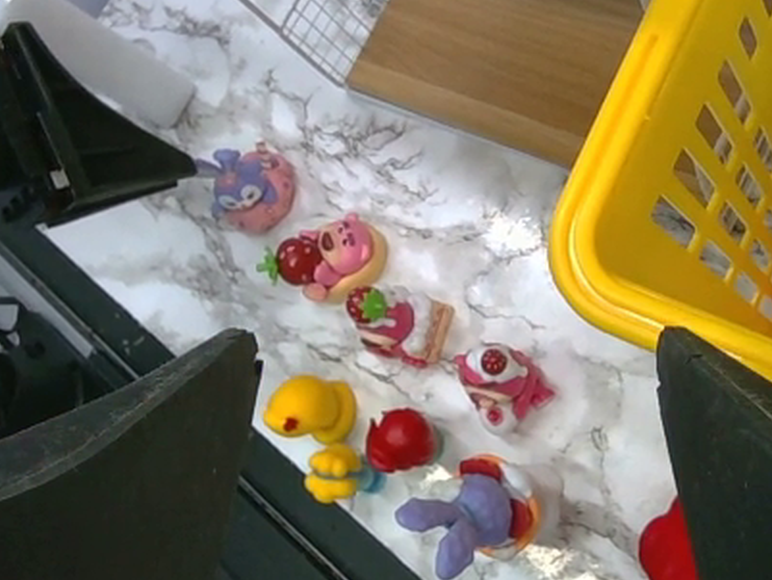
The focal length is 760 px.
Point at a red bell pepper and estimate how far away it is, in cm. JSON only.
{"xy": [665, 550], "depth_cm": 33.9}
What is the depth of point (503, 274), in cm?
46.7
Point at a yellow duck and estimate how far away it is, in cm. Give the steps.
Location: (314, 405)
Opposite edges: (270, 400), (356, 417)
Size in the image = √((356 − 270)² + (417 − 400)²) = 88 px
Real size ≈ 5.5 cm
Distance from the camera = focal length × real size / size in the image = 760 × 5.5 / 88 = 47.5 cm
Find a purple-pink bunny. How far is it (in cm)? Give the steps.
Location: (255, 184)
Opposite edges: (214, 195), (294, 182)
Size in the image = √((294 − 214)² + (195 − 182)²) = 81 px
Real size ≈ 5.5 cm
Distance from the camera = focal length × real size / size in the image = 760 × 5.5 / 81 = 51.6 cm
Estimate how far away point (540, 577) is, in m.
0.41
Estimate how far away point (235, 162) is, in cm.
53.6
